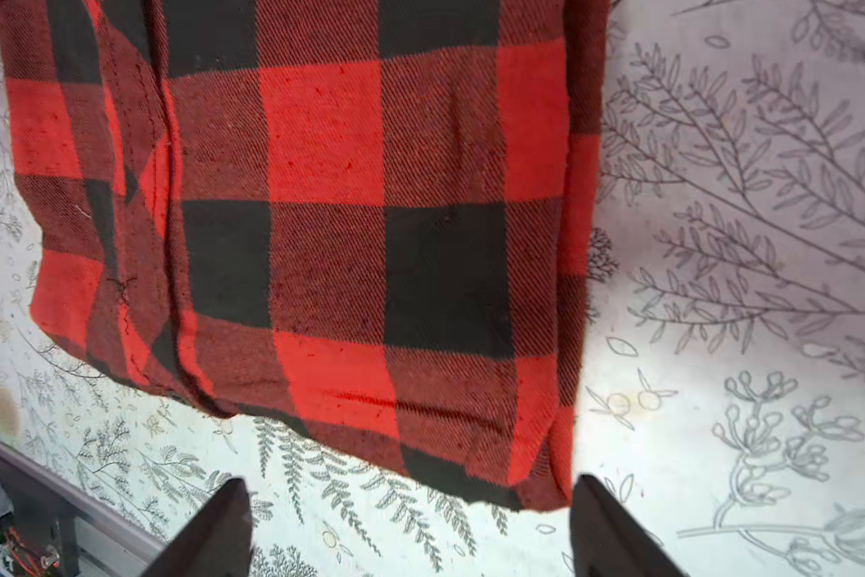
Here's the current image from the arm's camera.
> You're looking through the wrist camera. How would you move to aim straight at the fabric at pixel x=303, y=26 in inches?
About 1.2 inches left and 3.0 inches up.
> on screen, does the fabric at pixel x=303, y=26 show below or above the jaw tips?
In the photo, the fabric at pixel x=303, y=26 is above the jaw tips.
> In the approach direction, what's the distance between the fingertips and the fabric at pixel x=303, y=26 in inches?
That'd be 3.7 inches.
